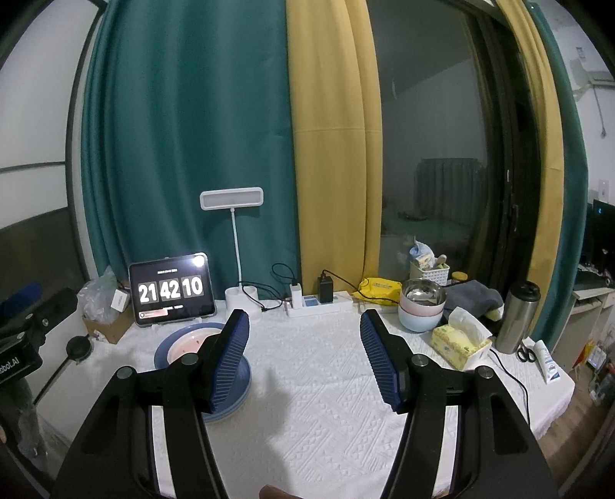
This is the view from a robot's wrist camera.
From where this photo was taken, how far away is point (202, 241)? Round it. 0.67 m
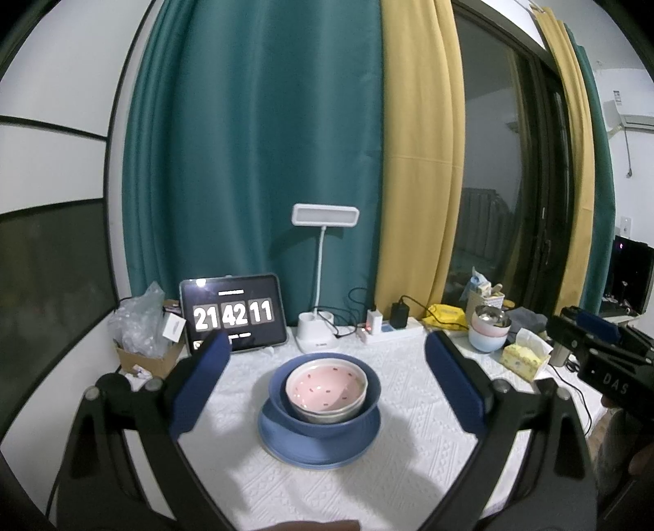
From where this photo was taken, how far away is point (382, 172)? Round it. 0.62 m
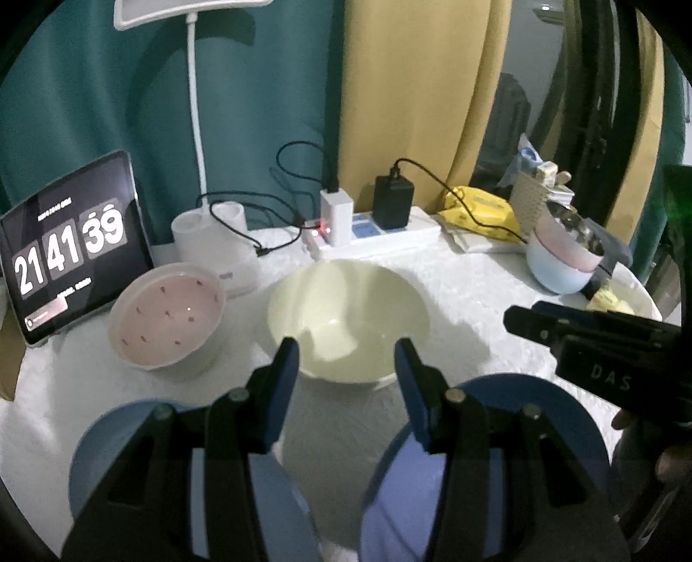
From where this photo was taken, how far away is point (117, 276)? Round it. 0.23 m
